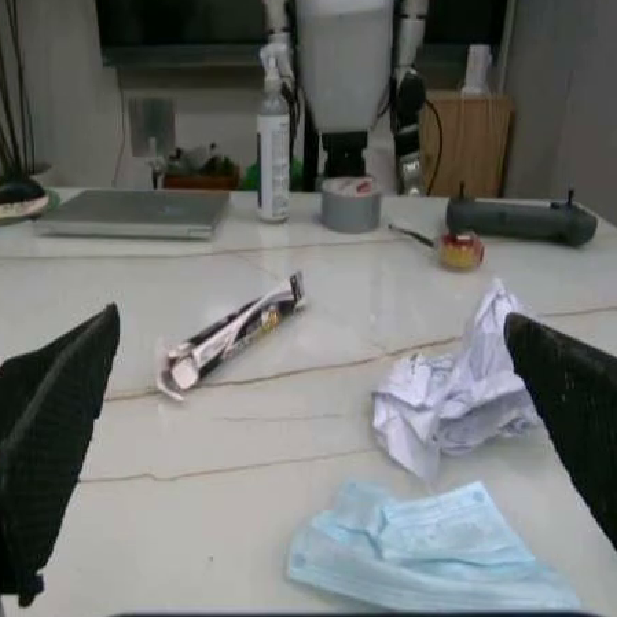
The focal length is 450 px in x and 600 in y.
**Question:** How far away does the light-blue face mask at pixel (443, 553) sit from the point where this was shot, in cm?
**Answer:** About 27.7 centimeters

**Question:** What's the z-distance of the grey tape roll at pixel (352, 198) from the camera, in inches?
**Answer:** About 28.5 inches

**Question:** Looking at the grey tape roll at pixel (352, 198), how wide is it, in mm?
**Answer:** About 94 millimeters

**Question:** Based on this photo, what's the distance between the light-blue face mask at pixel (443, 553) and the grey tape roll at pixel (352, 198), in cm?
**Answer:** About 51.6 centimeters

